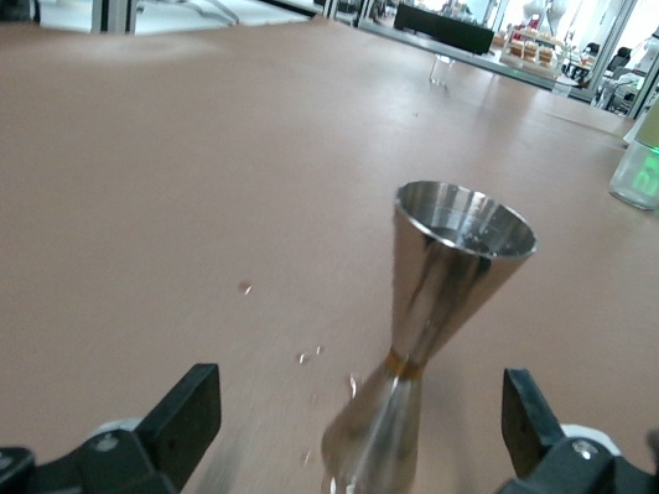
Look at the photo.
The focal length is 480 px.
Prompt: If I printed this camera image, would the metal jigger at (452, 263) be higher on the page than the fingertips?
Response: Yes.

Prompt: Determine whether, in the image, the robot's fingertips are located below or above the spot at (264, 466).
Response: Above.

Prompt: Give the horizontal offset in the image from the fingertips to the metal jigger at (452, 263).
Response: Right: 28 mm.

